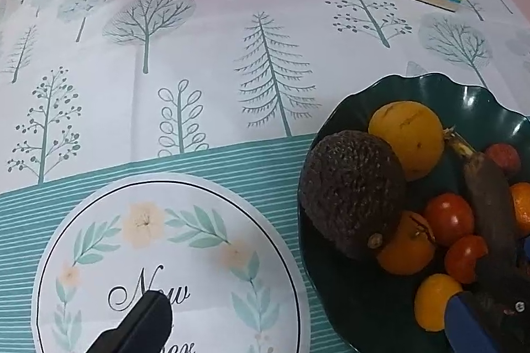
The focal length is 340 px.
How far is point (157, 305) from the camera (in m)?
0.10
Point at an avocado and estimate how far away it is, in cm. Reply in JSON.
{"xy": [350, 191], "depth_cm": 16.5}
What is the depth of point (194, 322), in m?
0.20
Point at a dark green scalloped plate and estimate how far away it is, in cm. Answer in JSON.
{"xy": [368, 305], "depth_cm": 19.6}
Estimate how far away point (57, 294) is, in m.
0.19
